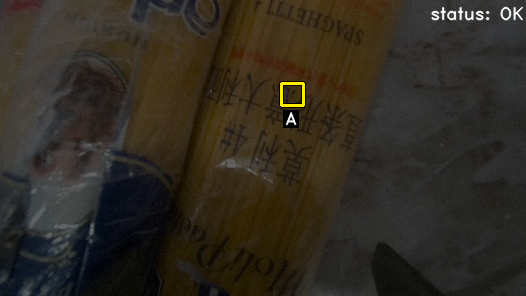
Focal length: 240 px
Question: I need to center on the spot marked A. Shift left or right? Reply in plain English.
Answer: Should be right.

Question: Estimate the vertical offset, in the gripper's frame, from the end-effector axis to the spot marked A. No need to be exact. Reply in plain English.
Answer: That's 5 centimeters up, gripper frame.

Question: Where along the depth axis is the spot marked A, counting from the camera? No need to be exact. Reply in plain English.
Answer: That's 9 centimeters.

